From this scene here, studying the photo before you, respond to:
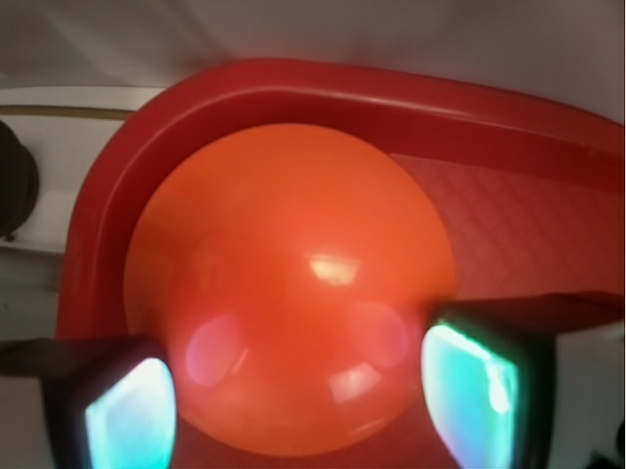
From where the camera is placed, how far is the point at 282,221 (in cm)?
6.5

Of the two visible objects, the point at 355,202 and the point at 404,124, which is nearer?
the point at 355,202

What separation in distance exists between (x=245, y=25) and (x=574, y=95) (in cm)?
9.0

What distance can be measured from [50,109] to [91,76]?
20 millimetres

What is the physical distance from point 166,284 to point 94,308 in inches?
1.24

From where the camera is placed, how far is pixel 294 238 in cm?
6.5

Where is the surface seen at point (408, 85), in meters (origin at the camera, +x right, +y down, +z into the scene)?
(0.030, -0.041, 0.085)

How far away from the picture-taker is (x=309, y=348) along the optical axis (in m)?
0.064

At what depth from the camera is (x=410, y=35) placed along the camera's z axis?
7.1 centimetres

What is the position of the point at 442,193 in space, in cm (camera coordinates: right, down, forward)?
(4.7, -1.5, 10.3)

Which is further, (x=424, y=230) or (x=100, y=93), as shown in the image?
(x=100, y=93)

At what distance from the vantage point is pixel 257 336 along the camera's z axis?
0.064 m

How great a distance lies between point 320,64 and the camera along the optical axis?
8.4 cm

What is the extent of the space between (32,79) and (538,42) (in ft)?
0.479

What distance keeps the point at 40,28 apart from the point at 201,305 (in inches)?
3.32

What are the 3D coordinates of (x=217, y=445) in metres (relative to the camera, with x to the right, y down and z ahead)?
(-0.024, 0.063, 0.096)

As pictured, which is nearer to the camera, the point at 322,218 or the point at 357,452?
the point at 322,218

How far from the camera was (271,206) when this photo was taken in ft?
0.213

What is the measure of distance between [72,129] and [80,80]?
0.052 ft

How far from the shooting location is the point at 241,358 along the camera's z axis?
0.208 feet

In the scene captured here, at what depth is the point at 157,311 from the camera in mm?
64
